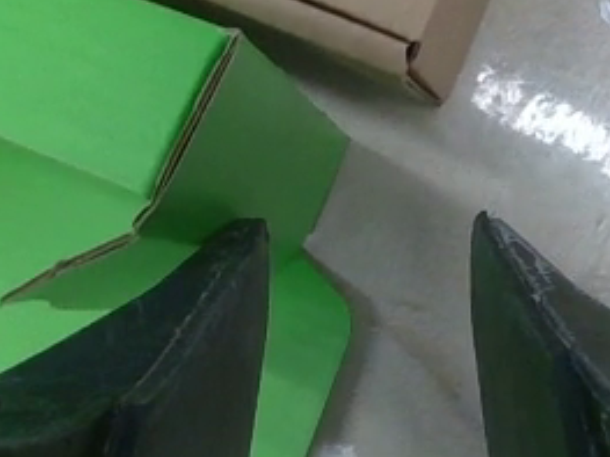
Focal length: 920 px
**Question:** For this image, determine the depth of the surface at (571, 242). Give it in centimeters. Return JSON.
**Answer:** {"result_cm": 18.1}

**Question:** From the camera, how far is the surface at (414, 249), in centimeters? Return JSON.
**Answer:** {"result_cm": 18.9}

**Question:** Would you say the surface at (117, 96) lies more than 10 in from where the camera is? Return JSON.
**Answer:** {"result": false}

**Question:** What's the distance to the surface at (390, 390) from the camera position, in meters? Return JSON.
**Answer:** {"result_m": 0.190}

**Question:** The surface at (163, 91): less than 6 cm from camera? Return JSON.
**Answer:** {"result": false}

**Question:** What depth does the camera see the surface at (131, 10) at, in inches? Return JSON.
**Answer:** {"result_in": 4.6}

